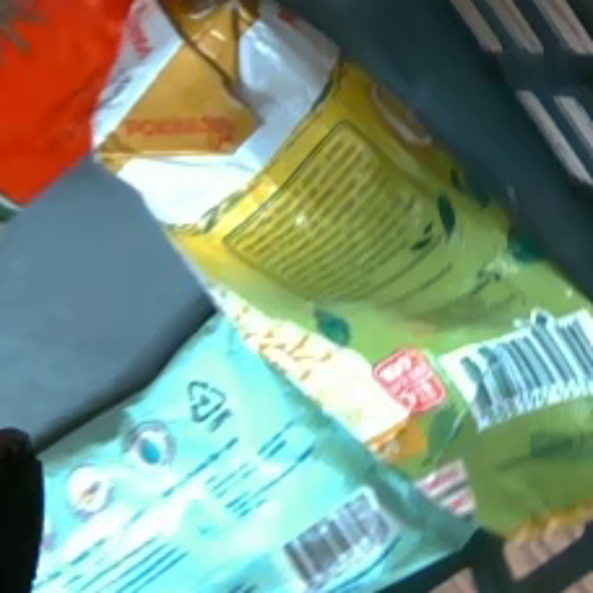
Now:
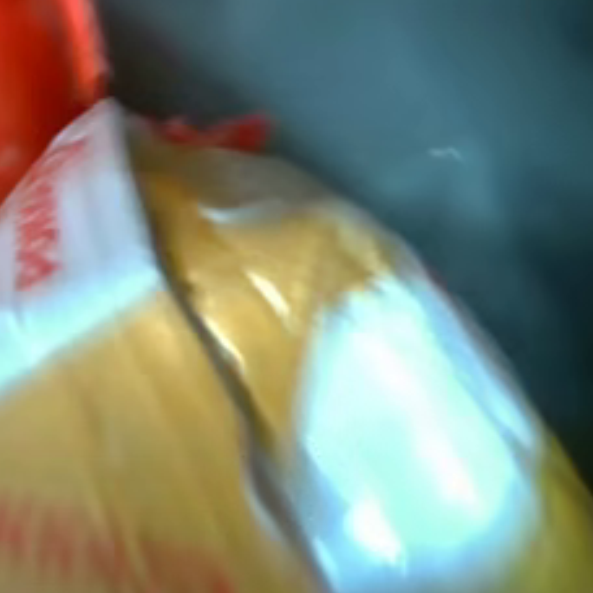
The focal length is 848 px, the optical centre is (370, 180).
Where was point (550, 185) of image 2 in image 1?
[390, 11]
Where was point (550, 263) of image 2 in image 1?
[395, 51]
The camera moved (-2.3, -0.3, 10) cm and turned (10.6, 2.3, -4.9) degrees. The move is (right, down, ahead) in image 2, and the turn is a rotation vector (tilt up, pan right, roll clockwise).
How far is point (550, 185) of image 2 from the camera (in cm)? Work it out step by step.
In image 1: (390, 11)
Lens distortion: small
With the camera's turn undone = (390, 11) rotated by (-10.6, -2.3, 4.9) degrees = (363, 171)
Parallax in x = 363 - 550 = -187 px
Pixels from centre = 363 - 370 = -7 px
Depth = (focal length × move right - pixels from centre × move ahead) / parallax = (848 × (-2.3) - (-7) × 10) / (-187) = (-1950.4 - (-70)) / (-187) = -1880.4 / (-187) = 10.1 cm
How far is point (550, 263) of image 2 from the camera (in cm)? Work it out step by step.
In image 1: (395, 51)
Lens distortion: small
With the camera's turn undone = (395, 51) rotated by (-10.6, -2.3, 4.9) degrees = (365, 210)
Parallax in x = 365 - 550 = -185 px
Pixels from centre = 365 - 370 = -5 px
Depth = (focal length × move right - pixels from centre × move ahead) / parallax = (848 × (-2.3) - (-5) × 10) / (-185) = (-1950.4 - (-50)) / (-185) = -1900.4 / (-185) = 10.3 cm
